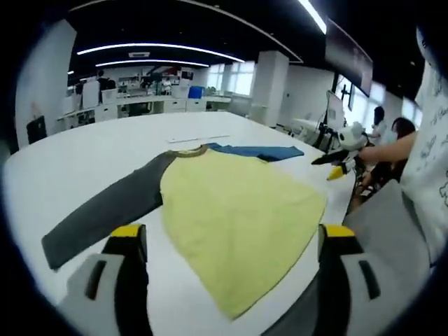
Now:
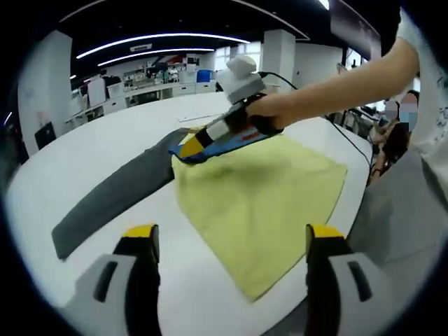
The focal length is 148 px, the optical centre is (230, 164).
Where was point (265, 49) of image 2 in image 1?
[258, 69]
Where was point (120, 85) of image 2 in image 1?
[113, 91]
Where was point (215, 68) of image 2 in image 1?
[207, 84]
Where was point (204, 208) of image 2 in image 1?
[190, 234]
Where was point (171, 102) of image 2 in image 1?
[161, 118]
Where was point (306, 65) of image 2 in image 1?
[297, 88]
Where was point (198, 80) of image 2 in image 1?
[189, 96]
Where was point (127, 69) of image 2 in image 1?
[123, 75]
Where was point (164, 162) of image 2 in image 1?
[153, 186]
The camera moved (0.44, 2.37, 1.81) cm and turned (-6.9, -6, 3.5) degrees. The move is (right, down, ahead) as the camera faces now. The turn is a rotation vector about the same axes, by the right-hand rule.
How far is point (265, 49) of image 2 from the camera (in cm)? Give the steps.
Same point in image 1: (258, 69)
Lens distortion: too large to triangulate
Estimated depth ≈ 350.0 cm
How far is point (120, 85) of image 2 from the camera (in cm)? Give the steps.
Same point in image 1: (113, 91)
Lens distortion: too large to triangulate
Estimated depth ≈ 151.6 cm
